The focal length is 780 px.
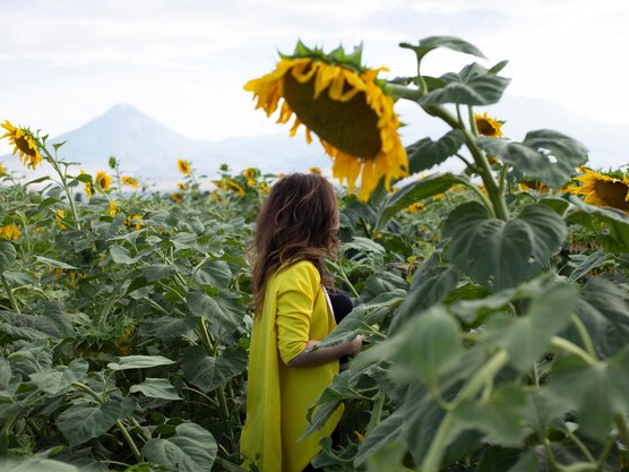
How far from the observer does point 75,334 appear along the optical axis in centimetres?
234

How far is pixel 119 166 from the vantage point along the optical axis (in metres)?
5.67

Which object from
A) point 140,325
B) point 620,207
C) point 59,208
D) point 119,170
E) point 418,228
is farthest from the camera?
point 119,170

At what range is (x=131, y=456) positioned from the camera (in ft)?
7.61

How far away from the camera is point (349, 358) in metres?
2.19

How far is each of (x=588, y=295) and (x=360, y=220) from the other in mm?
2769

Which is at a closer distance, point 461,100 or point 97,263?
point 461,100

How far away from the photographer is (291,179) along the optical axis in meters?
2.36

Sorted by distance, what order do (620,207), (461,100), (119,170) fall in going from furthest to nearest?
1. (119,170)
2. (620,207)
3. (461,100)

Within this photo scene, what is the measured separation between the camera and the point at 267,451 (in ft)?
7.10

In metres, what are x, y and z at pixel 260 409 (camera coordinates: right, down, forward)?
(-0.15, 0.49, 2.20)

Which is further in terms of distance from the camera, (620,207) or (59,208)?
(59,208)

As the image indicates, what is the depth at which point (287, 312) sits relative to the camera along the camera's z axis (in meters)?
2.12

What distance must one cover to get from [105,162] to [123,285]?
3.42 metres

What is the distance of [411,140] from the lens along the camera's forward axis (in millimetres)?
1061

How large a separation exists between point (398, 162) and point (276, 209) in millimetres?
1416

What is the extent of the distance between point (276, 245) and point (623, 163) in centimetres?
118

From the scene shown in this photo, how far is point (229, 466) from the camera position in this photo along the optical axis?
2.14m

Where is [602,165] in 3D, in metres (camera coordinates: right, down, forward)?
(0.85, -0.21, 2.30)

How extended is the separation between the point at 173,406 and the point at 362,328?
1.30m

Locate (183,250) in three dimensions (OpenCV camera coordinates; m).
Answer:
(-0.40, 0.05, 2.40)

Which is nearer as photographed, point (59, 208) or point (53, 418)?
point (53, 418)

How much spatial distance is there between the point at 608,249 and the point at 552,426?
1.07 ft
